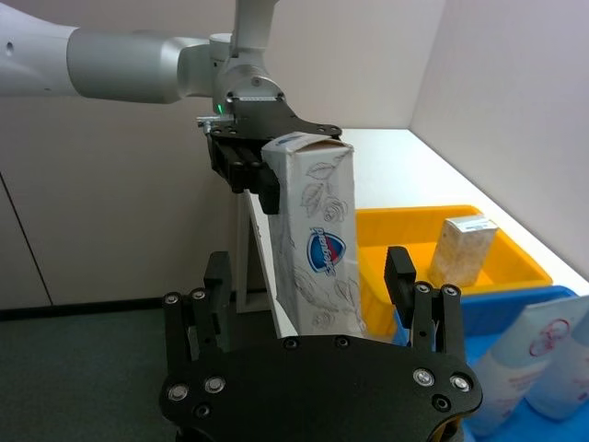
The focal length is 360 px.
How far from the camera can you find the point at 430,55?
918 mm

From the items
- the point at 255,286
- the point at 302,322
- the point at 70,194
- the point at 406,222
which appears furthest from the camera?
the point at 255,286

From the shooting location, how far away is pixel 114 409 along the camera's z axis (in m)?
0.962

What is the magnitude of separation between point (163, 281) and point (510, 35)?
1135 millimetres

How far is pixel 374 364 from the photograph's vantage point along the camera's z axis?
0.370 feet

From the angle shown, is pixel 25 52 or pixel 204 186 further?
pixel 204 186

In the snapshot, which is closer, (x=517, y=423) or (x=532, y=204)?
(x=517, y=423)

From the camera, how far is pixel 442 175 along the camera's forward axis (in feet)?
2.678

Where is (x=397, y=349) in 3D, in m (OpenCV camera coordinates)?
(0.033, 0.042, 0.118)

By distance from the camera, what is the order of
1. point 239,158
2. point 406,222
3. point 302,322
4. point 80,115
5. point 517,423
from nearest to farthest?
point 302,322, point 239,158, point 517,423, point 406,222, point 80,115

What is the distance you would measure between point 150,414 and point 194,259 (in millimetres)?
449

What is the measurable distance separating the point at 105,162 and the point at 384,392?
977 mm

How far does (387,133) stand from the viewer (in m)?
1.016

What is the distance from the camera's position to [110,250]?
3.551 ft

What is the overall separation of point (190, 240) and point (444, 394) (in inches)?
42.41

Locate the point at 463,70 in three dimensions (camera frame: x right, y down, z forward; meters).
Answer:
(0.375, -0.335, 0.804)

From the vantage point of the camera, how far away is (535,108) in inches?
25.28

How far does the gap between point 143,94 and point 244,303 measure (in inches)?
37.87

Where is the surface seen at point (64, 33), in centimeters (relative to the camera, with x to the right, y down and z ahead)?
(-24.0, -19.3, 37.1)

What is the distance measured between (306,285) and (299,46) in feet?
2.685

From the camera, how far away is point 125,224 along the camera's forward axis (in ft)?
3.401

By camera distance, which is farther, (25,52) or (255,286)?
(255,286)

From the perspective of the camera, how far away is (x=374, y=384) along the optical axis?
10.7cm
